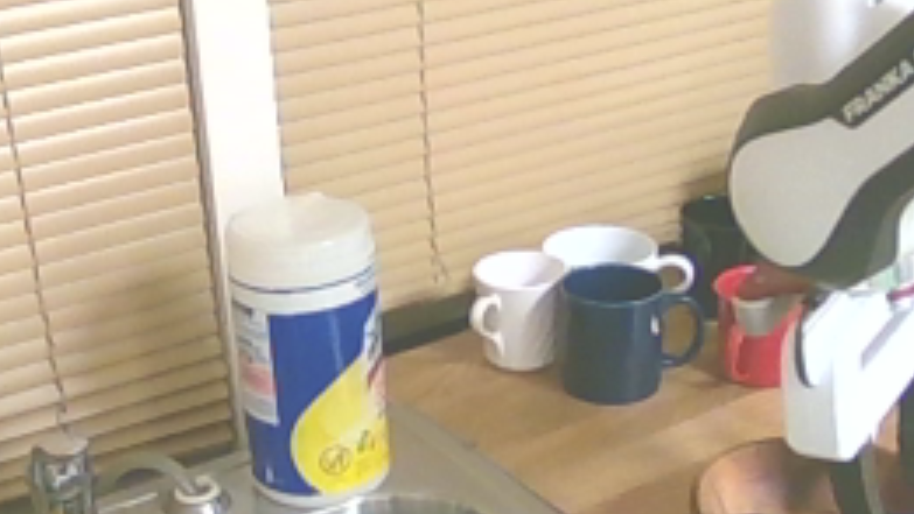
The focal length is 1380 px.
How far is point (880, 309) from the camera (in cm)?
76.7
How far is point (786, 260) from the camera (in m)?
0.651
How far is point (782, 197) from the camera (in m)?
0.633
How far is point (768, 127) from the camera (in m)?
0.637
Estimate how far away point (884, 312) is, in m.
0.772
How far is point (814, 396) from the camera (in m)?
0.744
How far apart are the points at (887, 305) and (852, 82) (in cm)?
22.7
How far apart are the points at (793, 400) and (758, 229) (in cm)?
14.0
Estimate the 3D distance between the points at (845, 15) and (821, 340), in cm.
17.0
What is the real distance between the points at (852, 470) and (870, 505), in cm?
2.6
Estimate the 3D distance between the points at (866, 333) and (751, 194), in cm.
15.7
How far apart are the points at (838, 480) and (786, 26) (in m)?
0.268
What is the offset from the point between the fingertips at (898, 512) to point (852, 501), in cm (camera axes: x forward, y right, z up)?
-4.9, -4.7, 1.3
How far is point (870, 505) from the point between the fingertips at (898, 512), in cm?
6.9
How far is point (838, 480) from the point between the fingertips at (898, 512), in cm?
8.1
